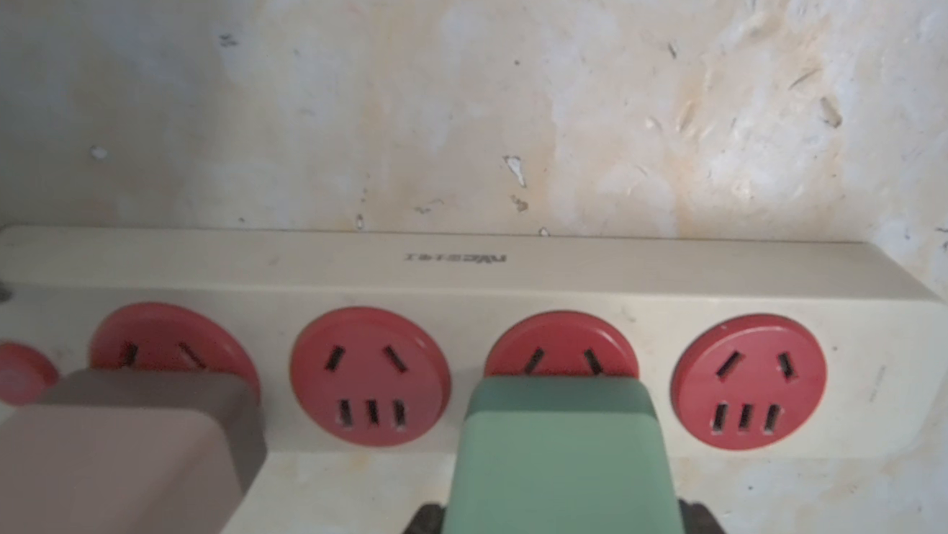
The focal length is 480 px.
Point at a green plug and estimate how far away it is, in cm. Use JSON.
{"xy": [561, 480], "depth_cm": 8.3}
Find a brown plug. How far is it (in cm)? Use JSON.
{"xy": [86, 473], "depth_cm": 8.6}
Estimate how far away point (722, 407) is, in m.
0.12
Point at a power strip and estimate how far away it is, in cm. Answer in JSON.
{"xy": [587, 278], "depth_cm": 11.0}
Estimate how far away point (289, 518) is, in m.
0.17
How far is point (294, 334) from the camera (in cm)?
10.6
